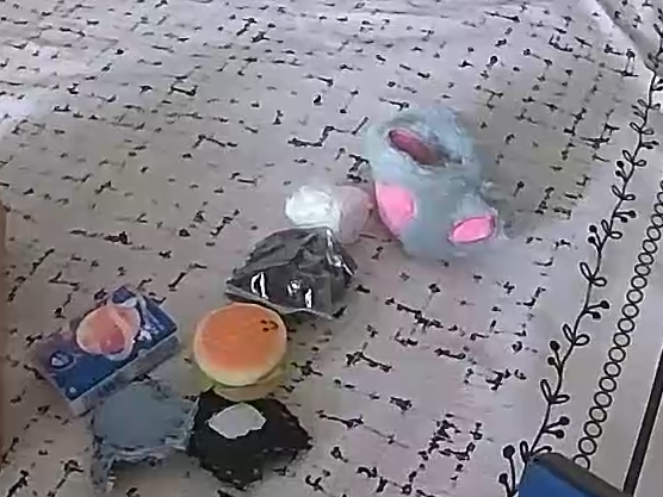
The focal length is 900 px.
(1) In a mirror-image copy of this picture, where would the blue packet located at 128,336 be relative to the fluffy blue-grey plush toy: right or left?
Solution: Right
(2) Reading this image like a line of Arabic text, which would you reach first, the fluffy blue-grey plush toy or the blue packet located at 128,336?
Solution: The fluffy blue-grey plush toy
